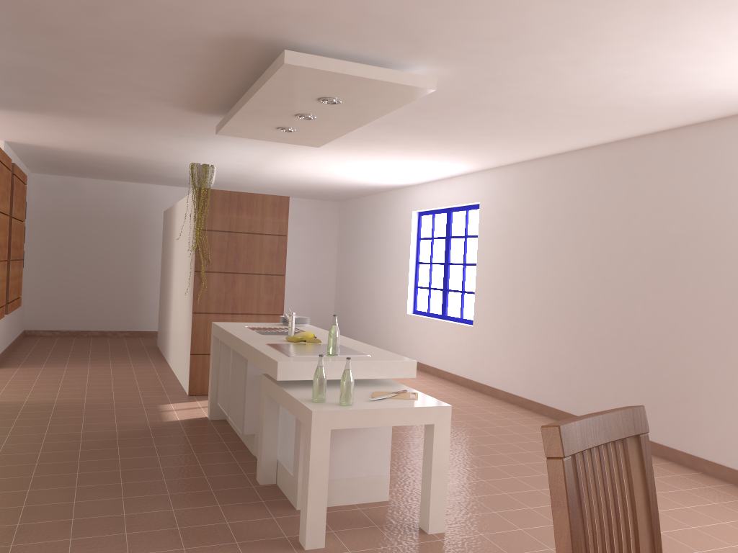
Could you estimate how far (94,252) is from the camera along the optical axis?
10.1 metres

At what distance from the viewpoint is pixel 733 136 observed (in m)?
4.40

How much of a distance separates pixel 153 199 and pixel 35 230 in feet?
5.92

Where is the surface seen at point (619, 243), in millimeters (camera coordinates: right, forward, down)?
(2088, 5329, -279)

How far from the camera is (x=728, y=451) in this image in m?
4.34

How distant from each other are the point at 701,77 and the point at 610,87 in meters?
0.50

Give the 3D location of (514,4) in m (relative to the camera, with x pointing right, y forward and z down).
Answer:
(0.64, 2.79, -1.19)

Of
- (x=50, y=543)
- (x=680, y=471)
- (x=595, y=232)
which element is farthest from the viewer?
(x=595, y=232)

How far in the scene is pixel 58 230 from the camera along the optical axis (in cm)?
990

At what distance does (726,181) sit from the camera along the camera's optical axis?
14.6 feet

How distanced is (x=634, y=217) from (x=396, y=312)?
14.9 ft

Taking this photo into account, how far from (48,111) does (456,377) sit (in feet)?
16.6

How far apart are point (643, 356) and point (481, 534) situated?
251 centimetres

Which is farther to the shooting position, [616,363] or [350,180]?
[350,180]

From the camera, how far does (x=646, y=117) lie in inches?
180

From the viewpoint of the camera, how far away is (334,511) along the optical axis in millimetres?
3434

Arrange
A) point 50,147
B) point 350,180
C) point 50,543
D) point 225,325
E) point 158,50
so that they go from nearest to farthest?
point 50,543, point 158,50, point 225,325, point 50,147, point 350,180

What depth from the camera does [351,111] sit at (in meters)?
4.29

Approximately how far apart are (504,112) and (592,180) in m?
1.46

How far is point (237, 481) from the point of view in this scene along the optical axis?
12.6 ft

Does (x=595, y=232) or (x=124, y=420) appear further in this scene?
(x=595, y=232)

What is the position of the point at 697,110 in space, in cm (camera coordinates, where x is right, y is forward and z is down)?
(222, 432, -112)
